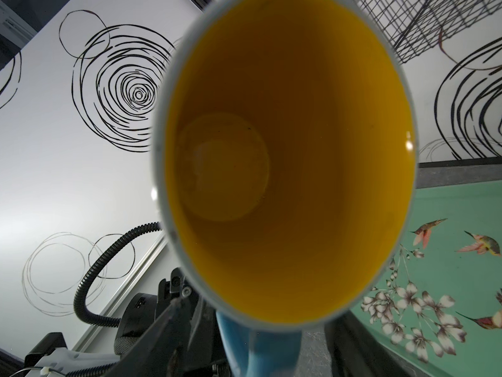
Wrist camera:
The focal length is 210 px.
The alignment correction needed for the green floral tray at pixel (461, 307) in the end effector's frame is 0.298 metres right and 0.193 metres down.
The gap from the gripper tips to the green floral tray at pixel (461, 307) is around 0.379 metres.
